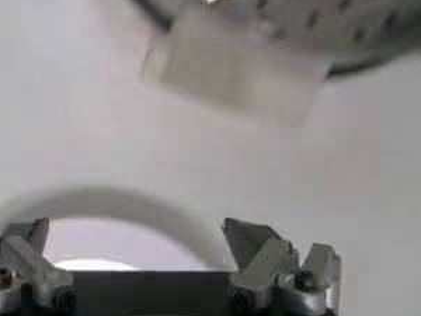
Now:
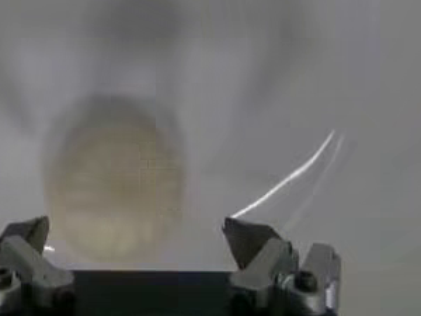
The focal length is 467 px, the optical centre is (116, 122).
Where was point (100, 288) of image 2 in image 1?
on the gripper
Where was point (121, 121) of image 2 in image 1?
out of view
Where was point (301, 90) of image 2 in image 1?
out of view
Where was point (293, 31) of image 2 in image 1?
out of view
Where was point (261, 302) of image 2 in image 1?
on the gripper
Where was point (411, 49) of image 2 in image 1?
out of view
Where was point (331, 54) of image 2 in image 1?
out of view
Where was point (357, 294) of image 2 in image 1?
out of view
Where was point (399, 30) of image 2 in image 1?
out of view
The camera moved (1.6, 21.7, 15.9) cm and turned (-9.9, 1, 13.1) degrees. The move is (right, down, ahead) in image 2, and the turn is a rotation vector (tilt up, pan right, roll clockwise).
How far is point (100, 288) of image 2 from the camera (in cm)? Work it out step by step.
In image 1: it moves with the camera, so can't triangulate
Depth: about 15.8 cm
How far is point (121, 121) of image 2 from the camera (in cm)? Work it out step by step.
In image 1: out of view, so can't triangulate
Depth: about 29.2 cm
